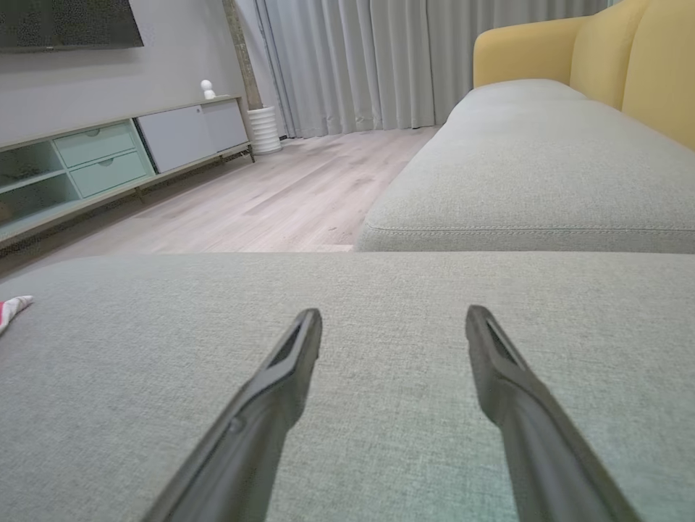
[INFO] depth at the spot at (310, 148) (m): 3.247
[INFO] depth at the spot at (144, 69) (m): 2.533
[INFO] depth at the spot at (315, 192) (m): 1.973
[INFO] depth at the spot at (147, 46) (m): 2.548
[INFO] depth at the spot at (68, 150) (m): 1.843
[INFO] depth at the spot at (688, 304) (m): 0.189
